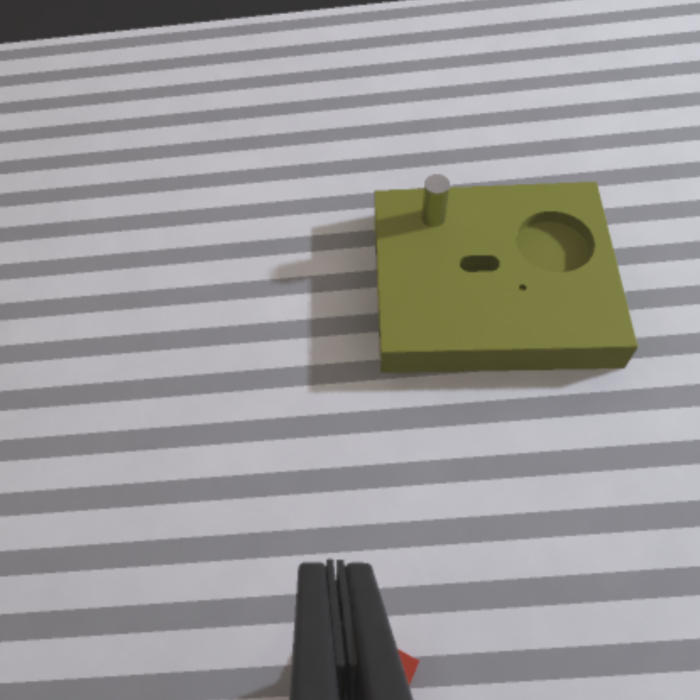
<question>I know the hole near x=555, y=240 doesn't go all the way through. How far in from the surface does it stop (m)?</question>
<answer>0.01</answer>
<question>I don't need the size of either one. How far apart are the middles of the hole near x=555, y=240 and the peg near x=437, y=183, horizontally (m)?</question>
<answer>0.08</answer>
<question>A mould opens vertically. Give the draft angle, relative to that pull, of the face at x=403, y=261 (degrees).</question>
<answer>90</answer>
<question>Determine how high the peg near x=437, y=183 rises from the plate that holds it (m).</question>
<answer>0.04</answer>
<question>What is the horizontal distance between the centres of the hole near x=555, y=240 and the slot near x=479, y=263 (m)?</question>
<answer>0.05</answer>
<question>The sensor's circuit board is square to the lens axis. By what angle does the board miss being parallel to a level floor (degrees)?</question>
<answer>29</answer>
